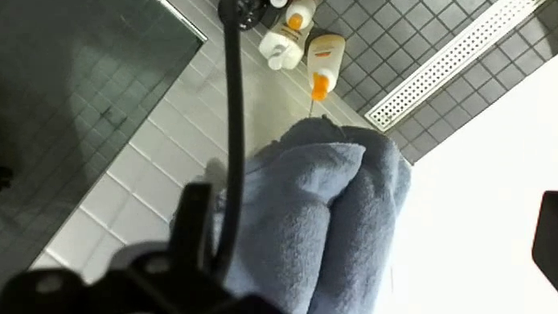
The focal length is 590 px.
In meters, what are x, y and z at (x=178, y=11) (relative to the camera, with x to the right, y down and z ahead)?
(-0.183, -0.266, 1.070)

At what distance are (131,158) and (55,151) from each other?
994 mm

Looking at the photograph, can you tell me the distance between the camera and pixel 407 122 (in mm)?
1457

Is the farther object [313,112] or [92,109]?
[92,109]

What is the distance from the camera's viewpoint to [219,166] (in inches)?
33.35

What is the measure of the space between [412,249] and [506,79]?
0.481 metres

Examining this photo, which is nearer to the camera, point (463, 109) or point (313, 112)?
point (313, 112)

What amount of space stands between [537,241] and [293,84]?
1.091 metres

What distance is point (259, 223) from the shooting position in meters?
0.598

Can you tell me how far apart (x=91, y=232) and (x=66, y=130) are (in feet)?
3.489

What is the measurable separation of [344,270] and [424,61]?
0.884 meters

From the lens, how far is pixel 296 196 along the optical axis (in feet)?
2.083

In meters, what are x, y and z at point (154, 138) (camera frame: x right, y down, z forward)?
(-0.164, -0.025, 0.776)

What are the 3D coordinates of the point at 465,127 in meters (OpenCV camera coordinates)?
(0.455, -0.072, 1.444)

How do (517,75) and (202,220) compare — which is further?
(517,75)

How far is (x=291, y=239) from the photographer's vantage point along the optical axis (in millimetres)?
576

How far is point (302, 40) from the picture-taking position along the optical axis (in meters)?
1.182

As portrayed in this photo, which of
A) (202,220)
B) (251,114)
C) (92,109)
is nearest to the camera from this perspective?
(202,220)

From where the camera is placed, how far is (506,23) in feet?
4.308

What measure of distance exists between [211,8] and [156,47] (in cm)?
28.5

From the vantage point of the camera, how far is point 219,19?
3.925 ft

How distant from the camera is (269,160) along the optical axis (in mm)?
741

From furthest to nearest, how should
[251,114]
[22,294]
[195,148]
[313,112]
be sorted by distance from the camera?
[313,112], [251,114], [195,148], [22,294]
